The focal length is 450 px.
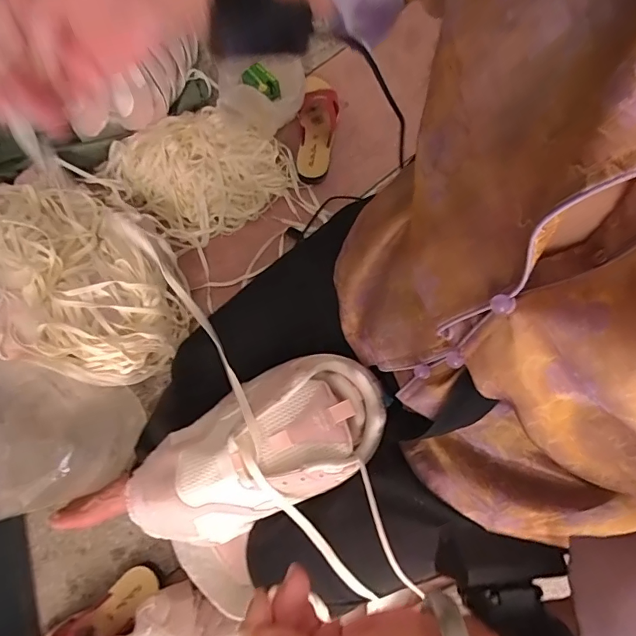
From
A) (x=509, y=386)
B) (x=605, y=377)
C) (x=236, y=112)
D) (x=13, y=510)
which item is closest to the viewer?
(x=605, y=377)

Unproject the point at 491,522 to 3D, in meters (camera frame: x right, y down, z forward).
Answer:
(0.141, 0.166, 0.368)

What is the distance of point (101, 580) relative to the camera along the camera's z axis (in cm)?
79.2

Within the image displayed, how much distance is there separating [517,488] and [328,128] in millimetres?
824

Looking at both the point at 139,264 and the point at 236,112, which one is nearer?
the point at 139,264

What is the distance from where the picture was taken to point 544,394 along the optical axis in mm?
238

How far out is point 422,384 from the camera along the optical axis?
1.155 ft

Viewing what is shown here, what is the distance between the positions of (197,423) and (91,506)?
0.417m

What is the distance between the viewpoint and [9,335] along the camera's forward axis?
675mm

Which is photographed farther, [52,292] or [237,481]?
[52,292]

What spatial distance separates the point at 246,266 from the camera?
3.071 ft

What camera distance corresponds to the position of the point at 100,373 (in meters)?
0.686

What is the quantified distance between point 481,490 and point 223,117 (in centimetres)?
79.3

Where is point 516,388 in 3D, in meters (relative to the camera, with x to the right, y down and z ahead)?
(0.106, 0.038, 0.244)

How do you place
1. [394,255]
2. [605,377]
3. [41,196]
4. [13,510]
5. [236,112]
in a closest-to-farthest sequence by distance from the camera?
1. [605,377]
2. [394,255]
3. [13,510]
4. [41,196]
5. [236,112]

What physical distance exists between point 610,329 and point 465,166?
119 mm

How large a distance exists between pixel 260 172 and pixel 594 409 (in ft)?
2.545

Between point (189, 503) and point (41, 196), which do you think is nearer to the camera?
point (189, 503)

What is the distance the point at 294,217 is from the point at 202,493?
622mm

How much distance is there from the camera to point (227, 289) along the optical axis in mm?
894

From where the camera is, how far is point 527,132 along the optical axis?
0.231 m

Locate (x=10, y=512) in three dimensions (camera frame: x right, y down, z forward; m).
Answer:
(-0.387, 0.245, 0.572)

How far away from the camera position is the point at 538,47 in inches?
8.44
